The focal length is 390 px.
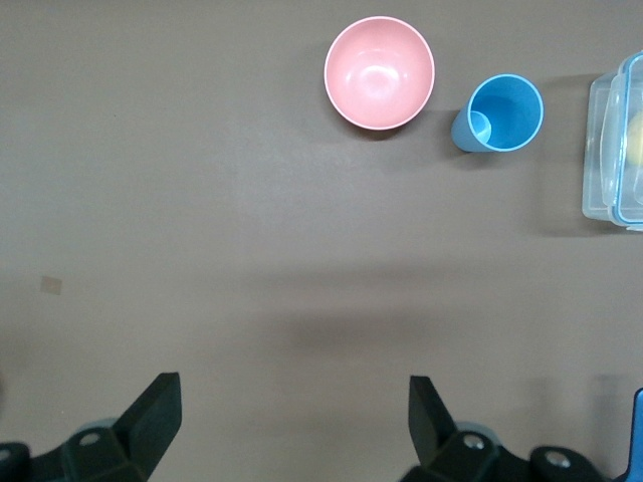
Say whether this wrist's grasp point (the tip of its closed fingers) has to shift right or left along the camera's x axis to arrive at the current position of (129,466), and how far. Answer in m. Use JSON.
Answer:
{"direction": "left", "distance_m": 0.035}

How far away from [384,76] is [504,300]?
13.88 inches

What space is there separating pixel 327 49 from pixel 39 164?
1.427 ft

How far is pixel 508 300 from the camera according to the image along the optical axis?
0.550 meters

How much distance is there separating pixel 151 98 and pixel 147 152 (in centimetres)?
7.3

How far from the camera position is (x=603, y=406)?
0.560 meters

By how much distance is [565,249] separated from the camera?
0.542 metres

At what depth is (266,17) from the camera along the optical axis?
0.522m

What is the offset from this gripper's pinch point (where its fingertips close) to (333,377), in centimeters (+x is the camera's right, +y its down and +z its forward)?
(2.4, 13.6, 40.2)

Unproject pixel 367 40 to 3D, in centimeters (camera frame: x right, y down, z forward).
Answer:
(5.5, -25.7, 49.1)

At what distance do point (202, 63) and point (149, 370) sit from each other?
44.5 centimetres

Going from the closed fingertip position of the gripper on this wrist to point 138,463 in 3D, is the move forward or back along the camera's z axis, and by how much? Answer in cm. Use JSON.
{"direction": "back", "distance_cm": 4.8}

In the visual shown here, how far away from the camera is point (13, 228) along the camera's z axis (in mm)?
555

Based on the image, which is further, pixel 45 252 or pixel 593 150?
pixel 45 252

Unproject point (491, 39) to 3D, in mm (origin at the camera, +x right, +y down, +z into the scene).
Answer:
(226, -273, 518)

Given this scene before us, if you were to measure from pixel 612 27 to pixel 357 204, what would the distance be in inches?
16.20

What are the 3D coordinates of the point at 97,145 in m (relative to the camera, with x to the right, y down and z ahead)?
(-0.318, -0.137, 0.542)

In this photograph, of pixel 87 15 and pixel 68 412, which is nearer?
pixel 87 15

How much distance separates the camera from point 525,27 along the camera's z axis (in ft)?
1.693

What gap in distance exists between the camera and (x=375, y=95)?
51.8 centimetres

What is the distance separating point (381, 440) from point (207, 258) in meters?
0.369

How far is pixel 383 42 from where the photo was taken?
1.618 feet

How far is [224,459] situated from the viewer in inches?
22.89

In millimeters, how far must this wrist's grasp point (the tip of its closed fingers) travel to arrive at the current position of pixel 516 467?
88

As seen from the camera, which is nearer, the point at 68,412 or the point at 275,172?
the point at 275,172
